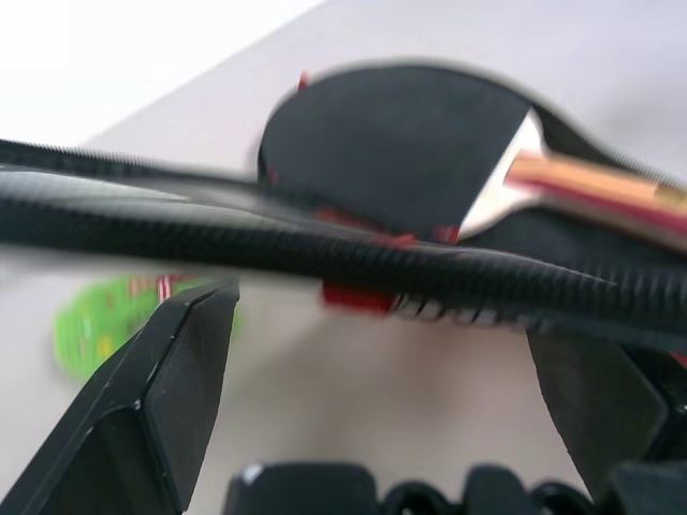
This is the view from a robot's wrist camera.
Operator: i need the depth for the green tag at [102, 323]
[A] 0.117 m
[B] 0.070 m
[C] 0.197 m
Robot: C
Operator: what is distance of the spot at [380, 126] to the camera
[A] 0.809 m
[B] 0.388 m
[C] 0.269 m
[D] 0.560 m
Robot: C
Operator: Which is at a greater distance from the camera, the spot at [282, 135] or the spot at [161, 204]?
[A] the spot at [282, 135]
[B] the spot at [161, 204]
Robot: A
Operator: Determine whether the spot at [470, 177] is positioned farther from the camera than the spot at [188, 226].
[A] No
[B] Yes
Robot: B
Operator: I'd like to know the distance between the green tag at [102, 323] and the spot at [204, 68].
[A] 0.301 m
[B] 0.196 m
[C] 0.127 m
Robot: A
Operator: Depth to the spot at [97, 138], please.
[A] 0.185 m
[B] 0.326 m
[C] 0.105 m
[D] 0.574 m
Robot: B
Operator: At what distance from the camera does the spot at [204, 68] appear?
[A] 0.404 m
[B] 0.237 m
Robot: A
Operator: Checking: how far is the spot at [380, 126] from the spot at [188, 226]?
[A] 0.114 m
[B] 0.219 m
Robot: B
